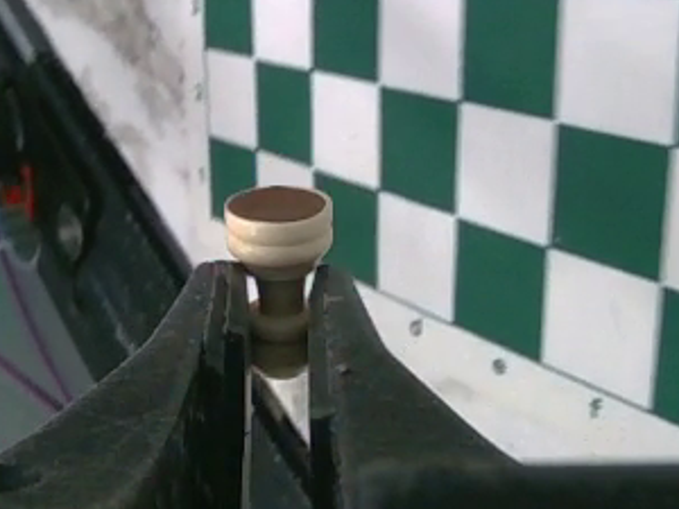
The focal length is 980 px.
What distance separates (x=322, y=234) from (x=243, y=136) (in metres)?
0.26

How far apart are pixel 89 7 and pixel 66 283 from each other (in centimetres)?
17.1

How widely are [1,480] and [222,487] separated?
0.02m

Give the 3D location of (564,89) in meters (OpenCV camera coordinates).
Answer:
(0.061, -0.045, 0.267)

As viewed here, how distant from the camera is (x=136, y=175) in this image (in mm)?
502

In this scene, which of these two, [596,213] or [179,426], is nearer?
[179,426]

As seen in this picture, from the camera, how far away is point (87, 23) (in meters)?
0.49

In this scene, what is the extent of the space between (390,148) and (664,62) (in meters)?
0.11

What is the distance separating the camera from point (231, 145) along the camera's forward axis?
1.333ft

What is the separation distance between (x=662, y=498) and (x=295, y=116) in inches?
13.34

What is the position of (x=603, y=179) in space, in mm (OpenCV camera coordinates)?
(71, -20, 264)

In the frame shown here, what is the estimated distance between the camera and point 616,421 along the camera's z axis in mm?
282

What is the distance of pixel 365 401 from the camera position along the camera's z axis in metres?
0.09

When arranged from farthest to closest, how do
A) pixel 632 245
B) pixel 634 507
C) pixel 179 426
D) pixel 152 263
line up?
1. pixel 152 263
2. pixel 632 245
3. pixel 179 426
4. pixel 634 507

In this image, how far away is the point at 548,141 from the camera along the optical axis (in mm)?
276

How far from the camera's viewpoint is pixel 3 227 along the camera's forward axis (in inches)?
25.38

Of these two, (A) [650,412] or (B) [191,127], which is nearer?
(A) [650,412]

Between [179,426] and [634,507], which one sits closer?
[634,507]

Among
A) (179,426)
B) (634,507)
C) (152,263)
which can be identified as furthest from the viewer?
(152,263)

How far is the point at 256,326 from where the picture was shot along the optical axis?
5.61 inches

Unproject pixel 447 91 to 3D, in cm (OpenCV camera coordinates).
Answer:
(3.3, -5.1, 30.2)

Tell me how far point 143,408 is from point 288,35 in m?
0.28

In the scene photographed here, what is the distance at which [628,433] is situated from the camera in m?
0.28
